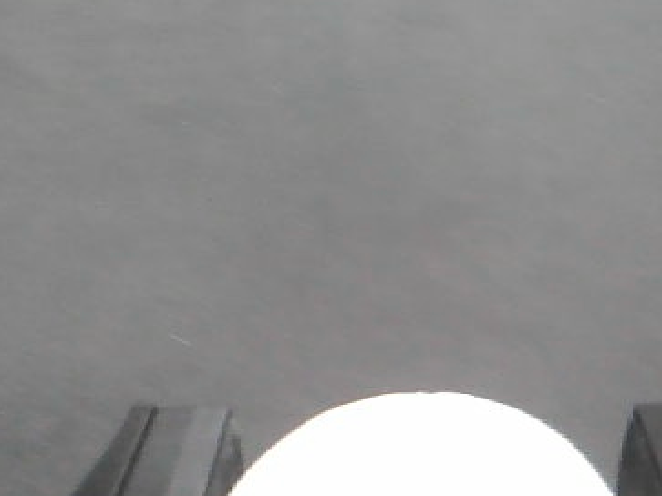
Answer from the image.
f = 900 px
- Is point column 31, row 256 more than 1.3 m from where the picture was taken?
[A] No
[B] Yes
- A
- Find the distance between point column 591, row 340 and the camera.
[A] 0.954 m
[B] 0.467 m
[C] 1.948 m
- B
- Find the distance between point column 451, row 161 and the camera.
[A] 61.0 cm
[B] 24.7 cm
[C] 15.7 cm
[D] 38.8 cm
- A
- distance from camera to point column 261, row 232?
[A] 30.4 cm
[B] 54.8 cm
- B
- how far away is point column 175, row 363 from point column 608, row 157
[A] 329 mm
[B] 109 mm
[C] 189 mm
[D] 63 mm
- A
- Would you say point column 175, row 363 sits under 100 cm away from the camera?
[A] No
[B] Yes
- B
